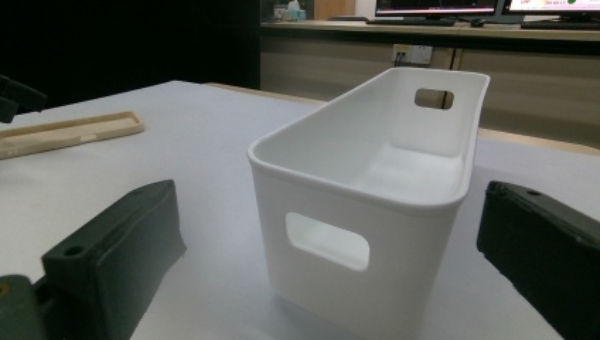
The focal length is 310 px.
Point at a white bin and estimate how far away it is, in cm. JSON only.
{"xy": [361, 170], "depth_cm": 31.4}
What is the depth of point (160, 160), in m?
0.354
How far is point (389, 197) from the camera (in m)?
0.111
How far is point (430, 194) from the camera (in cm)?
28.8
